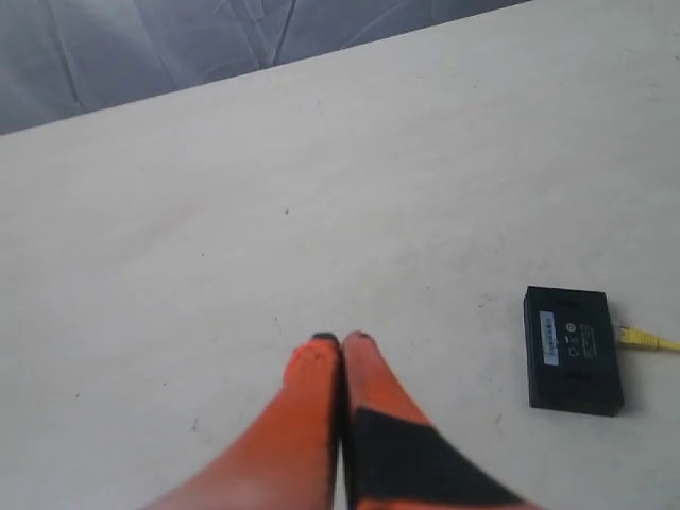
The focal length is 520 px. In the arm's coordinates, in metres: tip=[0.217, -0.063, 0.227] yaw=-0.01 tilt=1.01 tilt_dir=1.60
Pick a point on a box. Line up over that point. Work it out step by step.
Box: pixel (573, 347)
Going straight down, the gripper lands: below the picture
Error right in the picture ≈ 0.140 m
Error up in the picture ≈ 0.104 m
Picture right, in the arm's axes = (cos(yaw), sin(yaw)) = (cos(-0.01), sin(-0.01)) = (1.000, -0.010)
Picture up, in the arm's axes = (-sin(yaw), cos(yaw)) = (0.010, 1.000)
Move = error right · picture right + error up · picture up = 0.140 · (1.000, -0.010) + 0.104 · (0.010, 1.000) = (0.141, 0.103) m
Goal = tip + move = (0.217, -0.063) + (0.141, 0.103) = (0.358, 0.040) m
Length of the move = √(0.141² + 0.103²) = 0.175 m
Lined up to begin with (within 0.02 m)? 0.175 ≥ 0.02, so no
